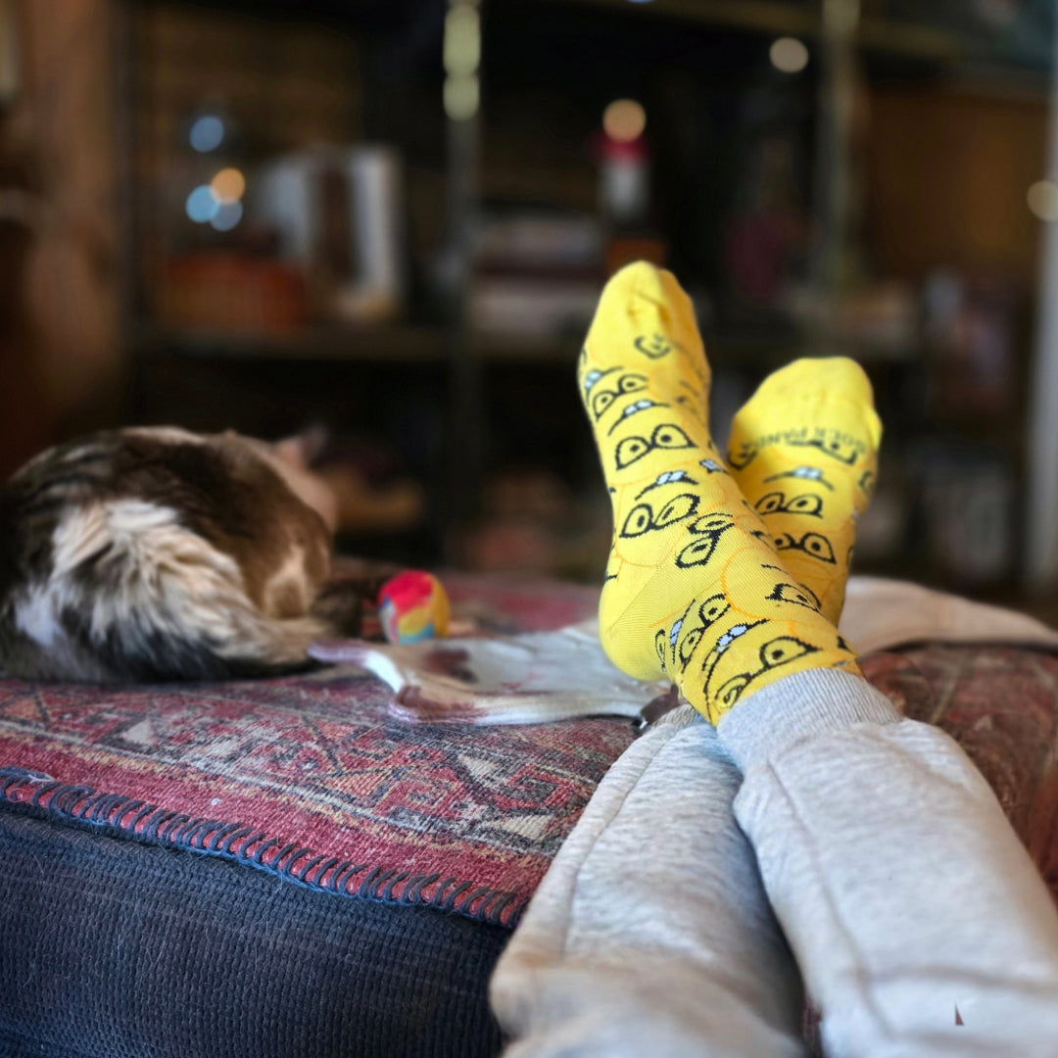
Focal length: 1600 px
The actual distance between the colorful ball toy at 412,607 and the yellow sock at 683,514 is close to 232 mm.
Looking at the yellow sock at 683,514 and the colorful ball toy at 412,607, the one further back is the colorful ball toy.
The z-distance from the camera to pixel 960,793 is 636 mm.
